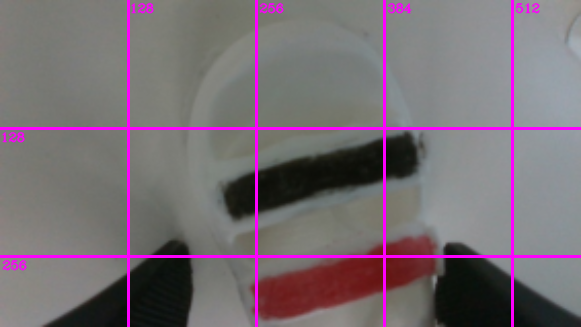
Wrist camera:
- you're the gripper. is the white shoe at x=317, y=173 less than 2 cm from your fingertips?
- No.
